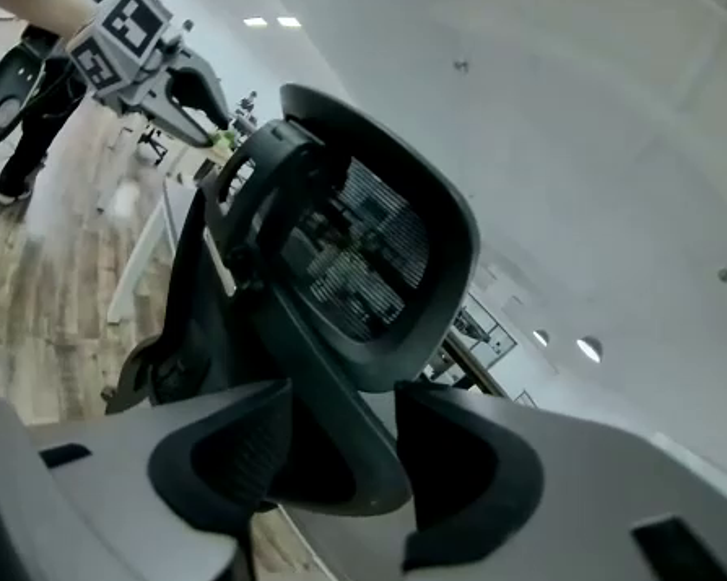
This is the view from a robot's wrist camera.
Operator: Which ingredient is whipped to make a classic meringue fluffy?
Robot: Egg whites
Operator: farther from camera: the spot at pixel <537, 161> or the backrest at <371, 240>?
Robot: the spot at pixel <537, 161>
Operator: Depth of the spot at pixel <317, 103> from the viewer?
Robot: 15.1cm
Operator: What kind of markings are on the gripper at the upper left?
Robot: It has black-and-white square marker patterns on it.
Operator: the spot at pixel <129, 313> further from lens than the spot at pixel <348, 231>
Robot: yes
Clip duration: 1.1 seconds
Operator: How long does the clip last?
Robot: The clip lasts 1.1 seconds.
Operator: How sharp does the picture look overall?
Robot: Somewhat soft and blurry
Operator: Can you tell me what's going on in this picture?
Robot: A tilted view from a gripper shows a dark office chair with a mesh panel in a bright room, with another gripper at the upper left.
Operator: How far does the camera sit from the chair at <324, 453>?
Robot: 17.3cm
